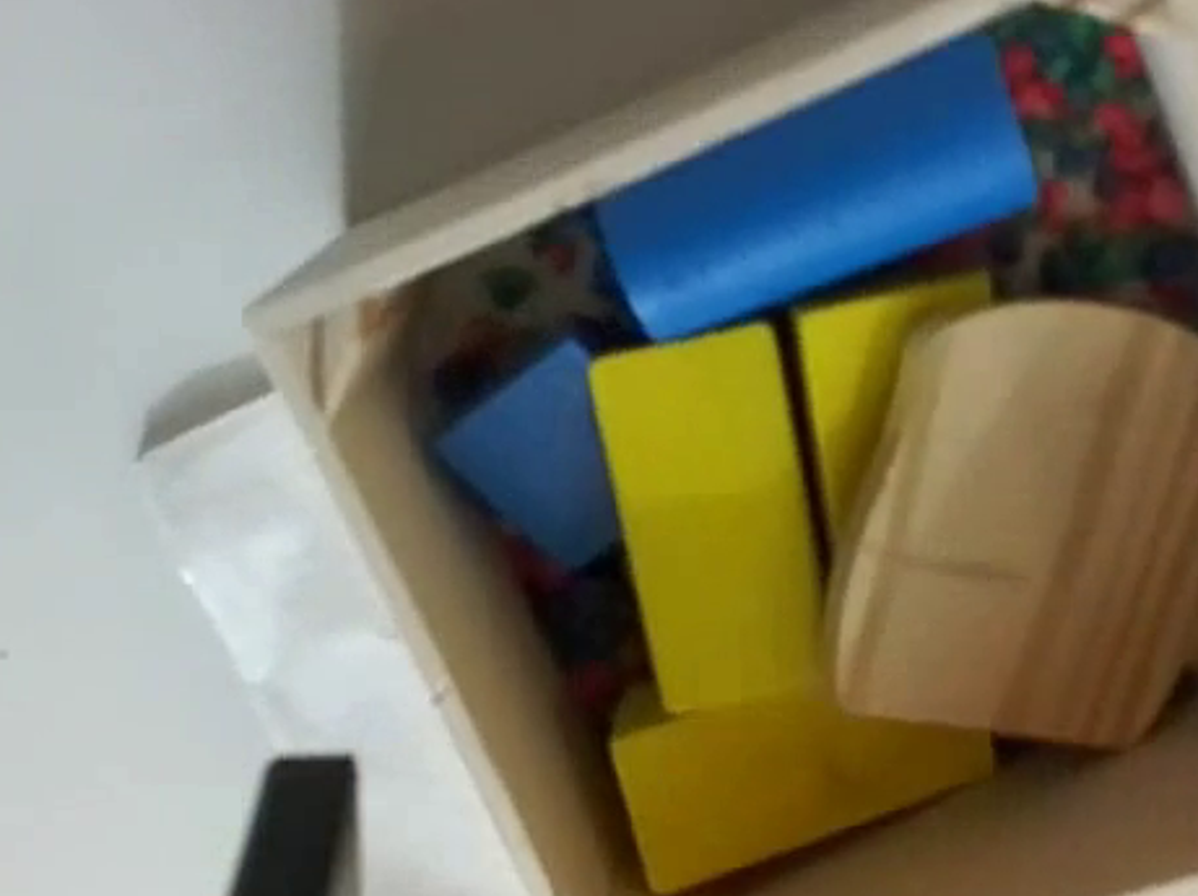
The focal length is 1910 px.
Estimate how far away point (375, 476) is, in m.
0.277
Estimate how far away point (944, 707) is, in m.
0.303
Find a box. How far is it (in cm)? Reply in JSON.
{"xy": [1074, 842], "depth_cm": 29.9}
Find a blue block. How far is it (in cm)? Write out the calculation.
Pixel: (890, 167)
Edges: (613, 274), (1014, 114)
Apparent size = √((1014 − 613)² + (274 − 114)²) = 432 px
Real size ≈ 6.0 cm
Distance from the camera = focal length × real size / apparent size = 1910 × 6.0 / 432 = 26.5 cm
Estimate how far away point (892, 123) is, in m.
0.267
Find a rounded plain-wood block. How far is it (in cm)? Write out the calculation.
Pixel: (1027, 590)
Edges: (1020, 735), (1083, 306)
Apparent size = √((1083 − 1020)² + (735 − 306)²) = 434 px
Real size ≈ 6.9 cm
Distance from the camera = focal length × real size / apparent size = 1910 × 6.9 / 434 = 30.4 cm
